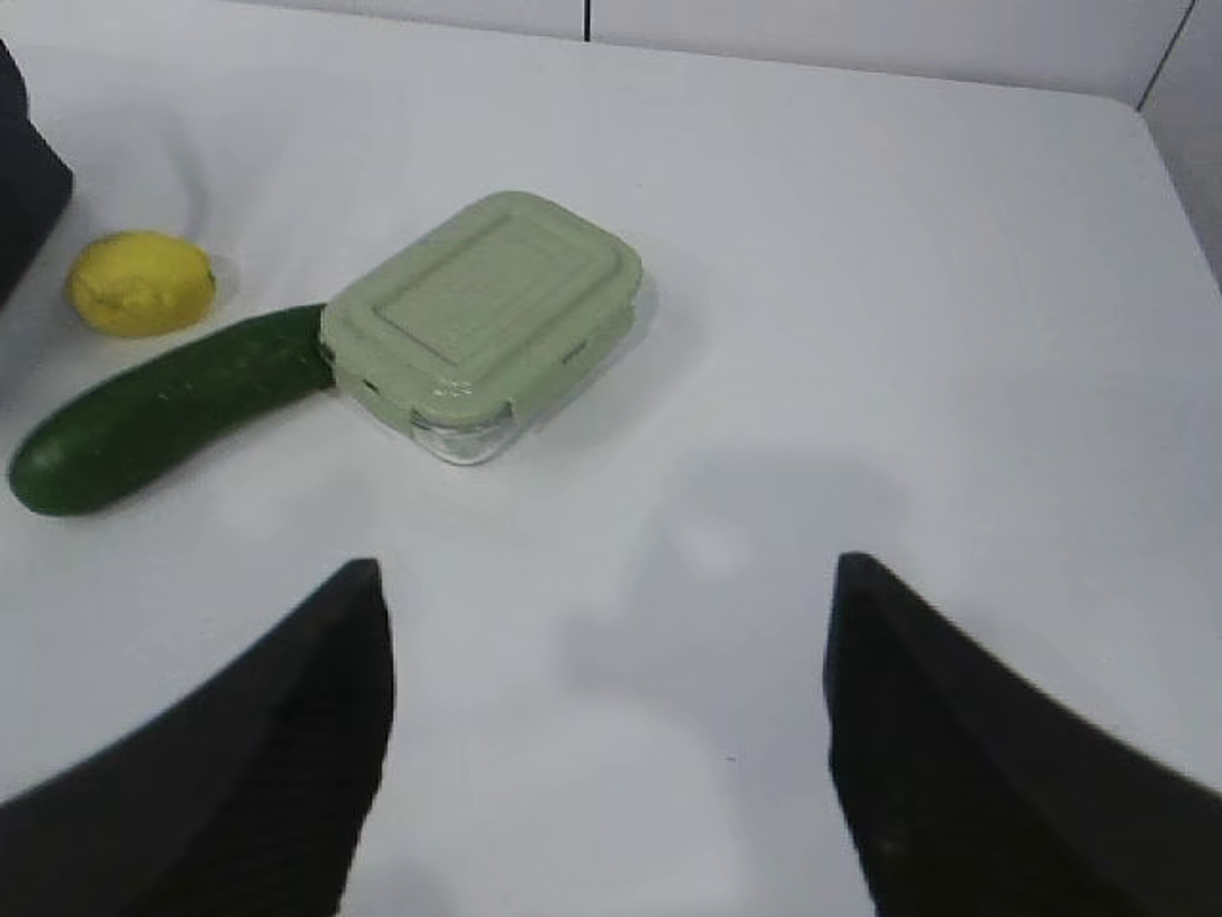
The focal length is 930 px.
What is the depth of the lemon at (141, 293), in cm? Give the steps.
Actual size ≈ 5.1 cm
Edges: (141, 232), (141, 337)
Apparent size = 337 − 232 = 105 px
Depth = focal length × actual size ÷ apparent size = 930 × 5.1 ÷ 105 = 45.2 cm
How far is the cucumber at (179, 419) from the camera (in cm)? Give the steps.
Actual size ≈ 4.5 cm
Edges: (147, 361), (198, 453)
Apparent size = √((198 − 147)² + (453 − 361)²) = 105 px
Depth = focal length × actual size ÷ apparent size = 930 × 4.5 ÷ 105 = 39.9 cm
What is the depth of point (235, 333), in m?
0.429
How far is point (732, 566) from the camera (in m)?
0.404
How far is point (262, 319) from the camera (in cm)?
43.8
